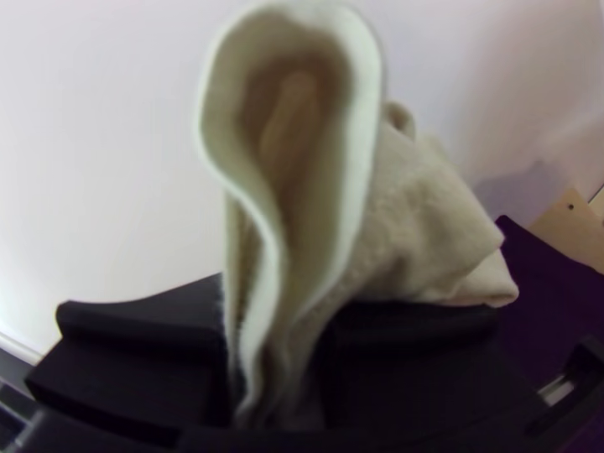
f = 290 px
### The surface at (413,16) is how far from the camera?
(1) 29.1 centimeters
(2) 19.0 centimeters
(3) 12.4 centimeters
(2)

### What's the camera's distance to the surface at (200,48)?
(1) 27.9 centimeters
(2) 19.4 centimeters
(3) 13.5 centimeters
(2)

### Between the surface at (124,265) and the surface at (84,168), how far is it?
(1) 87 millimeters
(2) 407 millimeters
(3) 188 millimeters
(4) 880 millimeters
(3)

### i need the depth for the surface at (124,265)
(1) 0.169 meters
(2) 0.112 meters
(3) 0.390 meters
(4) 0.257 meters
(3)

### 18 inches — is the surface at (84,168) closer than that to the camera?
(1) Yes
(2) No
(1)

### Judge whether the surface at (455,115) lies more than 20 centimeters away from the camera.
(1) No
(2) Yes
(2)

